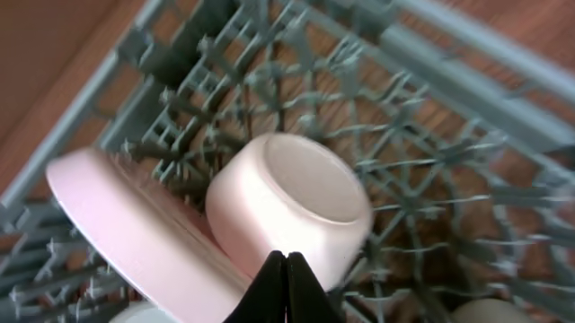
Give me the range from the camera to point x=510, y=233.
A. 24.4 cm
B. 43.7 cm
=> A. 24.4 cm
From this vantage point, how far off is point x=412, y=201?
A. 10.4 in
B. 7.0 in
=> A. 10.4 in
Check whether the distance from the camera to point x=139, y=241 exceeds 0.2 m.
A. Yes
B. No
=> B. No
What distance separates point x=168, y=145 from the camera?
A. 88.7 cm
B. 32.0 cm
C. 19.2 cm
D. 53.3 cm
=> B. 32.0 cm
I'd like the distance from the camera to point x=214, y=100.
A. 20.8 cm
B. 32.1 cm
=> B. 32.1 cm
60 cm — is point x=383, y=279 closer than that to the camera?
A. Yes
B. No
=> A. Yes
